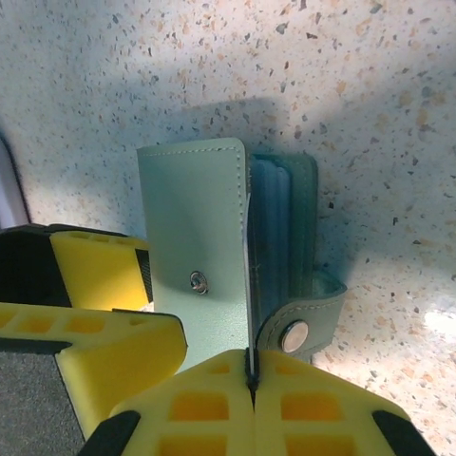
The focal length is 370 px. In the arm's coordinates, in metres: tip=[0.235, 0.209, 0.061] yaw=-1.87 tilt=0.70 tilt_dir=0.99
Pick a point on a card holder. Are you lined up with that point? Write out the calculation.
Card holder: pixel (196, 219)
Where the gripper would land, going straight down: (320, 318)
Offset right in the picture ~ -0.047 m
Offset up in the picture ~ 0.026 m
Picture right, in the arm's axes = (cos(yaw), sin(yaw)) = (cos(-1.87), sin(-1.87)) = (-0.295, -0.956)
Picture up, in the arm's axes = (-sin(yaw), cos(yaw)) = (0.956, -0.295)
Move = offset right * picture right + offset up * picture up = -0.047 * (-0.295, -0.956) + 0.026 * (0.956, -0.295) = (0.039, 0.037) m
New position = tip + move = (0.235, 0.209) + (0.039, 0.037) = (0.274, 0.246) m
Distance to move = sqrt(0.039**2 + 0.037**2) = 0.054 m
Lined up (within 0.02 m)? 0.054 >= 0.02, so no
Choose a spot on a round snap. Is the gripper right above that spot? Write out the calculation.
Round snap: pixel (296, 335)
Where the gripper would land, going straight down: (320, 318)
Offset right in the picture ~ -0.005 m
Offset up in the picture ~ -0.006 m
Picture right, in the arm's axes = (cos(yaw), sin(yaw)) = (cos(-1.87), sin(-1.87)) = (-0.295, -0.956)
Picture up, in the arm's axes = (-sin(yaw), cos(yaw)) = (0.956, -0.295)
Move = offset right * picture right + offset up * picture up = -0.005 * (-0.295, -0.956) + (-0.006) * (0.956, -0.295) = (-0.004, 0.007) m
New position = tip + move = (0.235, 0.209) + (-0.004, 0.007) = (0.231, 0.216) m
Distance to move = sqrt((-0.004)**2 + 0.007**2) = 0.008 m
Lined up (within 0.02 m)? 0.008 < 0.02, so yes
